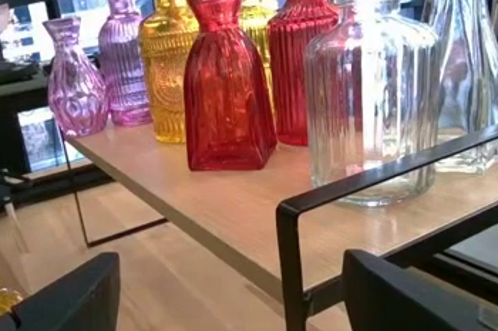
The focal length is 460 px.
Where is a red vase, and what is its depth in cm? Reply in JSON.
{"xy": [226, 95], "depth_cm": 29.0}
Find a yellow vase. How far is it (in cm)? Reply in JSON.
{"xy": [170, 29], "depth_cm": 35.8}
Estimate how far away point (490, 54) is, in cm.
23.2
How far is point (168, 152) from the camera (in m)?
0.364
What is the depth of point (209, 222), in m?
0.235
